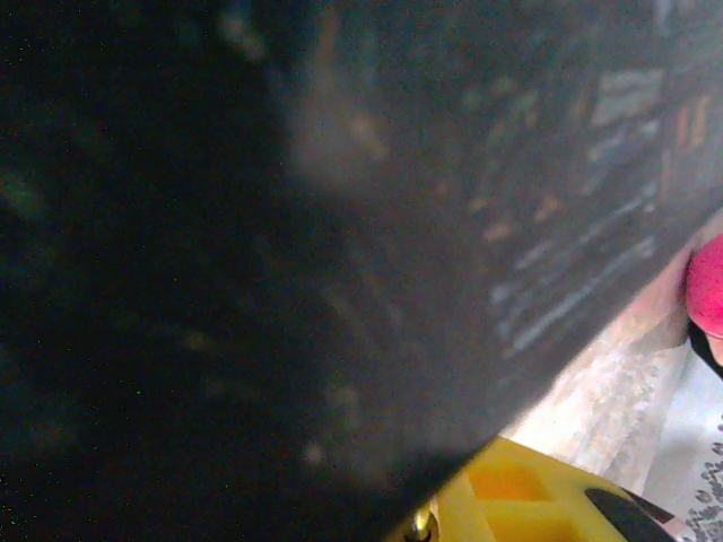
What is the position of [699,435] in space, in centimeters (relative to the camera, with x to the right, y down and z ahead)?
(40.8, 18.9, 51.8)

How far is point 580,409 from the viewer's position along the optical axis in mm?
293

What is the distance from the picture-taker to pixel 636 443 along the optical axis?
420 millimetres

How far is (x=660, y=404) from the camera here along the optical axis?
0.447 metres

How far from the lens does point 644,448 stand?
44.8 centimetres

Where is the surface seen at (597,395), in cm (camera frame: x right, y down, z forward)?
(17.1, 8.5, 31.0)

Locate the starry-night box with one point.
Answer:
[281, 226]

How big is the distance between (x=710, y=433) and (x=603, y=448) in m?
0.271

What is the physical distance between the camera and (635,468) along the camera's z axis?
44.0 cm

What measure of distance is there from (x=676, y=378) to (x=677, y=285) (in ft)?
0.489

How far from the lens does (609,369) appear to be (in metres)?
0.314

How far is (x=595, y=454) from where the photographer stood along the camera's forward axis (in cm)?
34.2

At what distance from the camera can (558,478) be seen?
0.066 meters
